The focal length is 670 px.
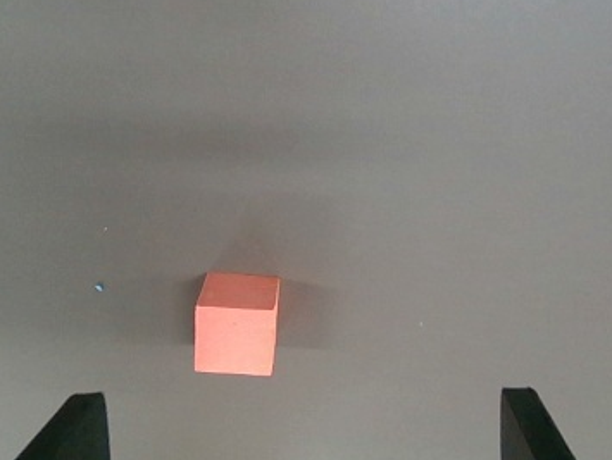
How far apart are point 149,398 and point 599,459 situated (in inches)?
17.07

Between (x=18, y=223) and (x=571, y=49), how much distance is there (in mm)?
473

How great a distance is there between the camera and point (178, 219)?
0.567 metres

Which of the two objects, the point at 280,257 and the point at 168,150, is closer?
the point at 168,150

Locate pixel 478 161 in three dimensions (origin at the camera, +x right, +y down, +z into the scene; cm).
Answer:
(14.2, -5.7, 53.7)

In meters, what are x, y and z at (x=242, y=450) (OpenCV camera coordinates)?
(-0.059, 0.207, 0.661)

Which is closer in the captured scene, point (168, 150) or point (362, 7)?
point (362, 7)

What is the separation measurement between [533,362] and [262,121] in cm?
33.0

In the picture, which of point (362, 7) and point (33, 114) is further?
point (33, 114)

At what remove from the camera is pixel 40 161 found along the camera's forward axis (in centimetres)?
55.0

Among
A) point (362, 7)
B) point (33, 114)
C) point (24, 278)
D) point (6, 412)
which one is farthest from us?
point (6, 412)

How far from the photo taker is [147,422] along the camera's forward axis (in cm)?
65.1

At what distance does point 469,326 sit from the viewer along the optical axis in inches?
23.61

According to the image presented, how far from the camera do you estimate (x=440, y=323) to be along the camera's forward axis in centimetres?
59.9

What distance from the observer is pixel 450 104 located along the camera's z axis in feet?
1.704

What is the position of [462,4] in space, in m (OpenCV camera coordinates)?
(0.120, -0.172, 0.488)

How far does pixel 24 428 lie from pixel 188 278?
0.225 meters

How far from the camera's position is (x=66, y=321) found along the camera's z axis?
610 millimetres

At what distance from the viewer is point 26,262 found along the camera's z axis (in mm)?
588

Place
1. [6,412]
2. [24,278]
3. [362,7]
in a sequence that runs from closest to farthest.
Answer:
[362,7] < [24,278] < [6,412]

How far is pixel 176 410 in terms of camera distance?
0.645m

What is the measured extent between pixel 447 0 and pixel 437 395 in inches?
14.04

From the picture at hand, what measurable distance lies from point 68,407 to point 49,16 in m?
0.425
